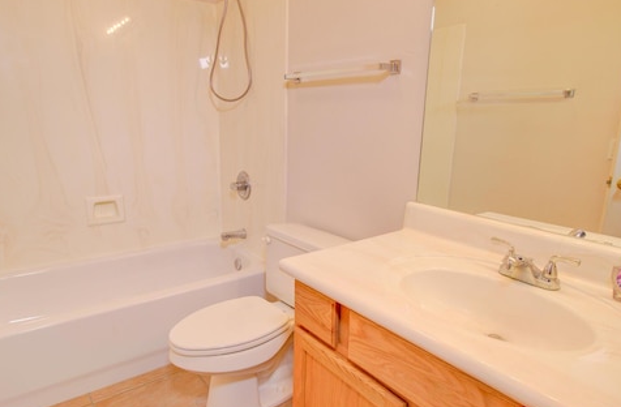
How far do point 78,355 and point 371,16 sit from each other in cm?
181

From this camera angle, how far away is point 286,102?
72.0 inches

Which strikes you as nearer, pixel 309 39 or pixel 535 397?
pixel 535 397

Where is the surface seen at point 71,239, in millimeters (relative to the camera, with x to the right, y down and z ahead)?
(-1320, 203, 2073)

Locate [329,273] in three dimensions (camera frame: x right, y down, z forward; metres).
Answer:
(0.05, 0.18, 0.92)

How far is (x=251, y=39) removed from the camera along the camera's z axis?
202 centimetres

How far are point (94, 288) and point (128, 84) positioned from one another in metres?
1.17

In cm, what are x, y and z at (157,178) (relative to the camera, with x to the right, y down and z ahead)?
(-94, -15, 230)

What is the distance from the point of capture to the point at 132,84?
2.14 m

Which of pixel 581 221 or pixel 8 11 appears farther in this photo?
pixel 8 11

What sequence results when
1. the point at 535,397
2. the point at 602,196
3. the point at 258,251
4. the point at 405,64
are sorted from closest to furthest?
the point at 535,397
the point at 602,196
the point at 405,64
the point at 258,251

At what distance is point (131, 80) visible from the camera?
2.13 metres

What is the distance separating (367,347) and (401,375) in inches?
3.9

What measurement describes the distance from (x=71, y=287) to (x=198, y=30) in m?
1.65

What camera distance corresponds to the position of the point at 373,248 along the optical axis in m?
1.11

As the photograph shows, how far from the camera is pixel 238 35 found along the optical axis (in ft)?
7.00

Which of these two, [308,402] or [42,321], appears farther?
[42,321]

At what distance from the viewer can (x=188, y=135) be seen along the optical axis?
2.37m

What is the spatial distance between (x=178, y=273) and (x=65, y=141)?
970 mm

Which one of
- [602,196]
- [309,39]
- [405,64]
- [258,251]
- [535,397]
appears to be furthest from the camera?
[258,251]

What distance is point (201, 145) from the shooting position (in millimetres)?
2424

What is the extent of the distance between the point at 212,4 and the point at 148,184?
1160 millimetres

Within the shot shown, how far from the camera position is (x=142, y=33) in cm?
213
